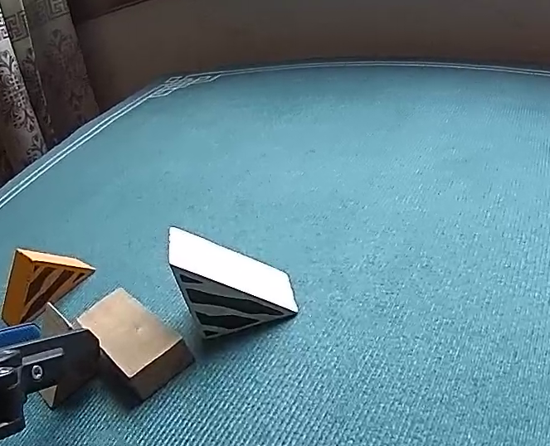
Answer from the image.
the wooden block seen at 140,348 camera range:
20 centimeters
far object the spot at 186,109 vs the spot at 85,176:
The spot at 186,109
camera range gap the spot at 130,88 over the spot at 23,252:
55 centimeters
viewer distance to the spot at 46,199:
41 centimeters
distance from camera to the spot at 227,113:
48 centimeters
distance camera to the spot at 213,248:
22 centimeters
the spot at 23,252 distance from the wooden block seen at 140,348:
12 centimeters
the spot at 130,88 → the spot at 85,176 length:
44 centimeters
